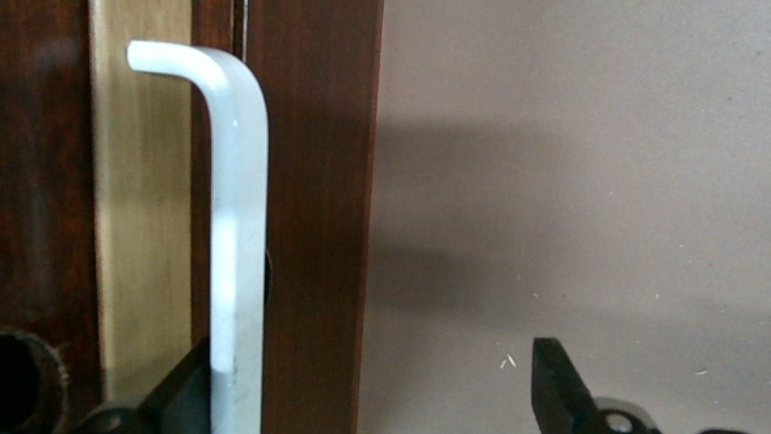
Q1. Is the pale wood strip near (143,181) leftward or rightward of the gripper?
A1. Left, judging by the image.

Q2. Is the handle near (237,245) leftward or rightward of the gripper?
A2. Left, judging by the image.

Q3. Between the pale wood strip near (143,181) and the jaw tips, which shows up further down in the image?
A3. In the image, the jaw tips appear further down.

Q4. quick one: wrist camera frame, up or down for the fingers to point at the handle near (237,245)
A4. Head up to aim at the handle near (237,245).

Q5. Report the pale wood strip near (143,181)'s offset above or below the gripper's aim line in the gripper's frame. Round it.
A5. About 6 cm up.

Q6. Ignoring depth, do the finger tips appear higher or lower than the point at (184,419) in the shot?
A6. The finger tips are higher in the shot.

